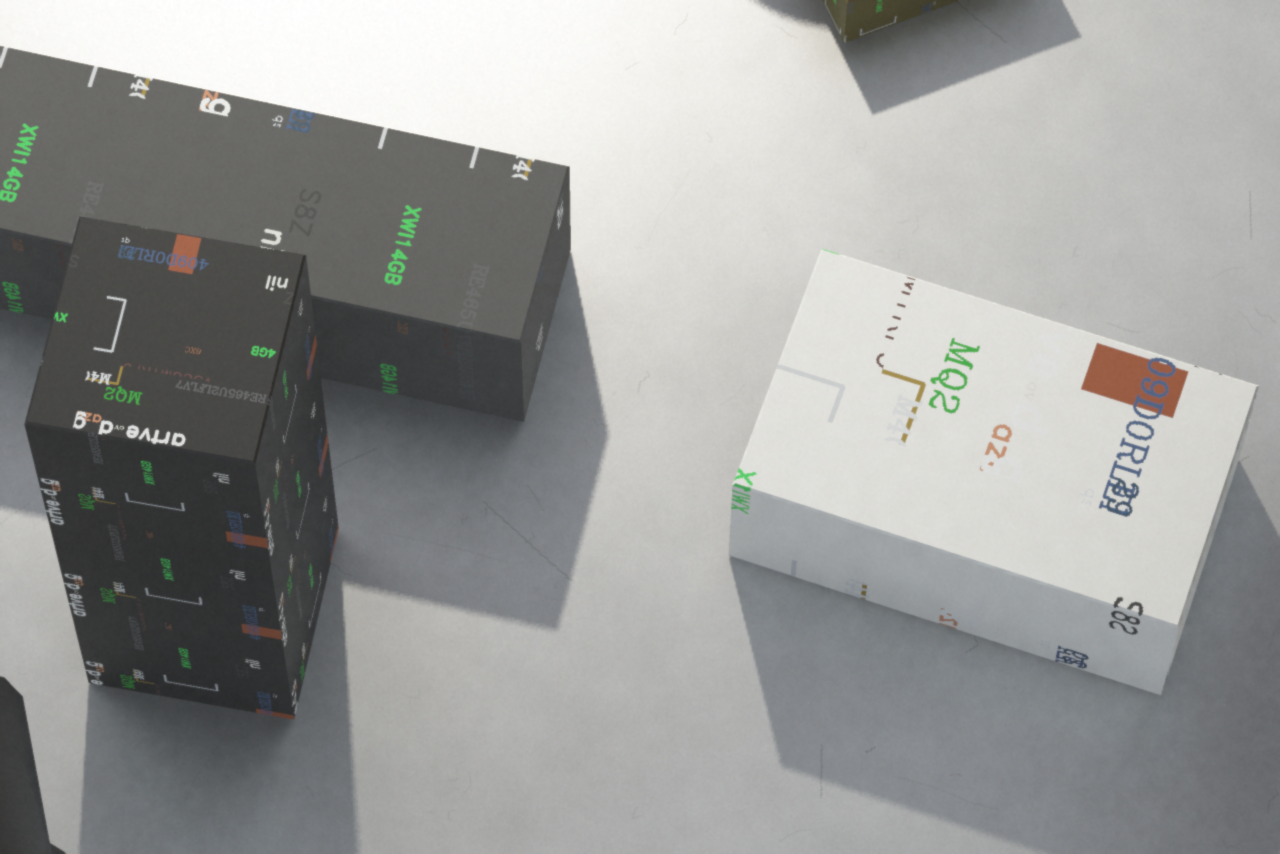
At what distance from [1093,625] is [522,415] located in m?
0.215

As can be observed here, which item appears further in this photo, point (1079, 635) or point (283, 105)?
point (283, 105)

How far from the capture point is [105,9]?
71.31 inches

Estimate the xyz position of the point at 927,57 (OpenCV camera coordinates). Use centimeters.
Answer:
(10.3, -13.3, 180.5)

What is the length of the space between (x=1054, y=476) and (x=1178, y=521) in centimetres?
4.4

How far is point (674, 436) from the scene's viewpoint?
5.712 ft

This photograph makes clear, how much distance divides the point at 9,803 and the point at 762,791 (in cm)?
29.3

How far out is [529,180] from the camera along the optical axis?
1711 millimetres

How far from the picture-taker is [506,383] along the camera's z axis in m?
1.717

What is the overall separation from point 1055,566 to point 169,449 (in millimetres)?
317

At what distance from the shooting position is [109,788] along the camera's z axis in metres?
1.685

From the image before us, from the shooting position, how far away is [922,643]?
5.606 feet

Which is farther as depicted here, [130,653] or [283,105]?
[283,105]

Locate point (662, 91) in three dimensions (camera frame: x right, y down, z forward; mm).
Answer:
(8, -120, 1798)

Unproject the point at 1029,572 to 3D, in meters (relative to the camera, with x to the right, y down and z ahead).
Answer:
(0.128, 0.048, 1.655)

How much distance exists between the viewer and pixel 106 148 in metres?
1.715

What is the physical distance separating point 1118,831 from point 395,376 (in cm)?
29.3

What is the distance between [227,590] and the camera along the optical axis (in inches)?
63.06

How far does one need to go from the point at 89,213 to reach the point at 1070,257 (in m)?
0.345

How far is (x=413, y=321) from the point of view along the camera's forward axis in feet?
5.544
